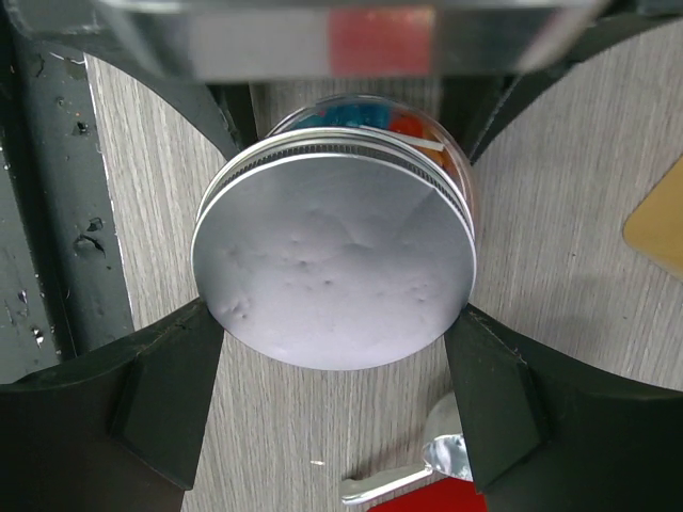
Q: What's the camera depth reading for the silver scoop at pixel (427, 469)?
A: ~0.224m
Q: What's the camera depth reading for the silver screw lid at pixel (333, 262)?
A: ~0.111m
Q: What's the camera depth reading for the surface at (72, 139)?
A: ~0.201m
